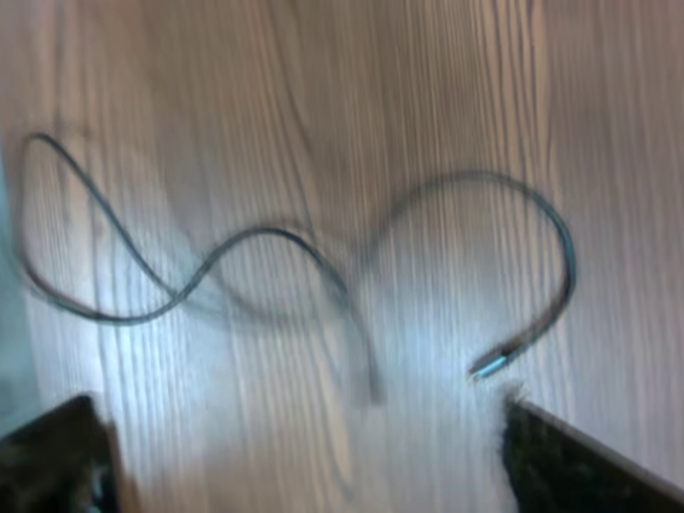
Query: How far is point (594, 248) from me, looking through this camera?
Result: 13.2 inches
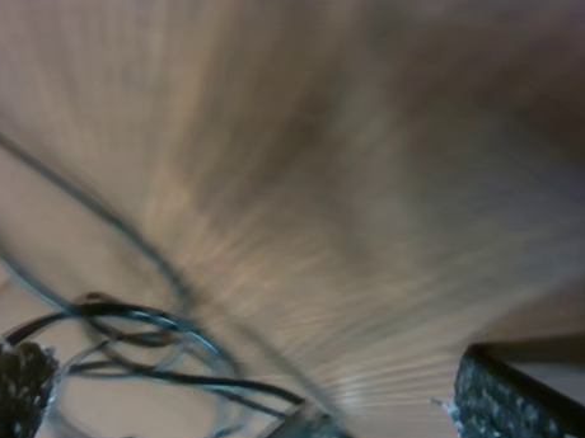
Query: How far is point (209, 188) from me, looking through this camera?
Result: 4.2 inches
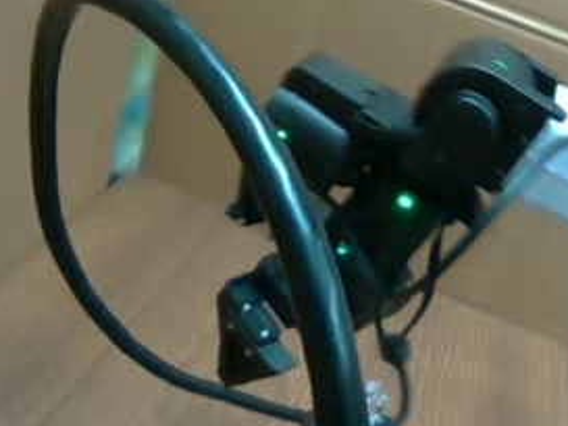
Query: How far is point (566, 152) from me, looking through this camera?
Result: 13.5 inches
